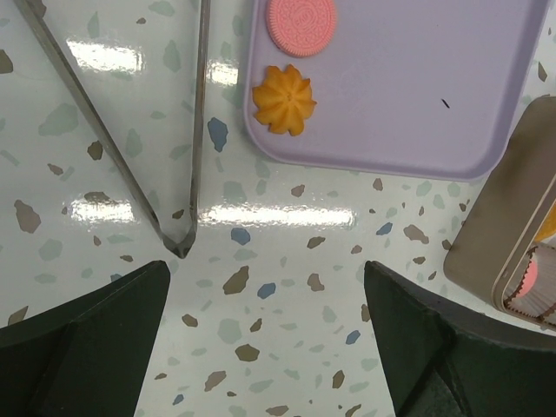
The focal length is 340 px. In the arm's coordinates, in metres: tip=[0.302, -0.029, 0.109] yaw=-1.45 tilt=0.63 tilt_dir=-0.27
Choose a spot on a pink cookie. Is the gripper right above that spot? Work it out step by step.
Pink cookie: at (301, 25)
Going straight down, the gripper lands at: (233, 211)
Error right in the image ≈ 0.045 m
Error up in the image ≈ 0.118 m
Image right, in the arm's axes = (cos(yaw), sin(yaw)) = (cos(-1.45), sin(-1.45)) = (0.121, -0.993)
Image up, in the arm's axes = (-sin(yaw), cos(yaw)) = (0.993, 0.121)
Move = error right · image right + error up · image up = 0.045 · (0.121, -0.993) + 0.118 · (0.993, 0.121) = (0.123, -0.030) m
New position = tip + move = (0.302, -0.029) + (0.123, -0.030) = (0.425, -0.059) m
Length of the move = √(0.123² + (-0.030)²) = 0.127 m
Lined up (within 0.02 m)? 0.127 ≥ 0.02, so no
